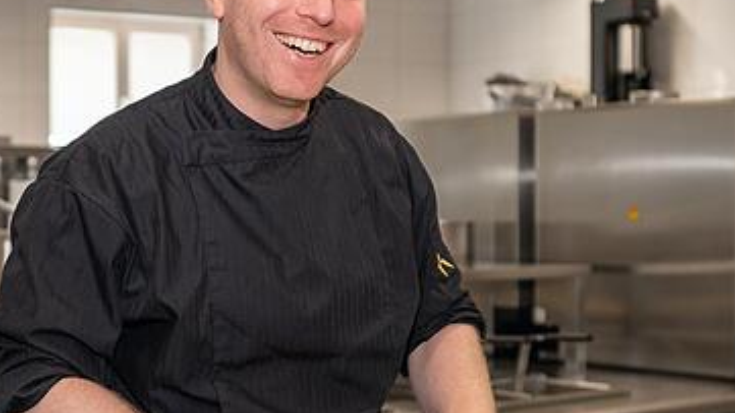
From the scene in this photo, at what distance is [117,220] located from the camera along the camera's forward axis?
1770mm

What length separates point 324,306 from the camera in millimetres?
1865

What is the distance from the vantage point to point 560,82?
20.0ft

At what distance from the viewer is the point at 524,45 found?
6450 mm

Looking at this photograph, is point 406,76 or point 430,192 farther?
point 406,76

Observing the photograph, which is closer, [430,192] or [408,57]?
[430,192]

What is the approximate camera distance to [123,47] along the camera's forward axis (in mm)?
6577

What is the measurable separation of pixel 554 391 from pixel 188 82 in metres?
1.86

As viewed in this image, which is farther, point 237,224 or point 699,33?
point 699,33

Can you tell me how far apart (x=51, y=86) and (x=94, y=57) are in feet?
0.78

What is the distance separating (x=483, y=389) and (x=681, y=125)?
1966mm

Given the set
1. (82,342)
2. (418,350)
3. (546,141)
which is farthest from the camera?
(546,141)

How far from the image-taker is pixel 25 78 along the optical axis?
5.99m

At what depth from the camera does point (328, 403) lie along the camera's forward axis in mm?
1899

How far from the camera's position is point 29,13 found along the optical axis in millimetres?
6017

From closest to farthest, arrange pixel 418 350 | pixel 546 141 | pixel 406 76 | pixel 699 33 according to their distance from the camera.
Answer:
pixel 418 350 → pixel 546 141 → pixel 699 33 → pixel 406 76

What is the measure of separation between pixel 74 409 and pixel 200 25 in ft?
16.7

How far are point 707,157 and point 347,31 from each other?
2.16 meters

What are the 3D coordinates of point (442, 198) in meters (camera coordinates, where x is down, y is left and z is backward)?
(-0.02, -0.22, -4.49)

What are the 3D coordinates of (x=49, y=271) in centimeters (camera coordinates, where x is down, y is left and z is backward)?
(7, 36, -173)

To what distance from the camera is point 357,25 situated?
1.78 meters

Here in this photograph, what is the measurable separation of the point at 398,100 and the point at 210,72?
4.83 metres

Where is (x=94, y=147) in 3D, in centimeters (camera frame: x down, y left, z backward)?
(-7, 32, -182)
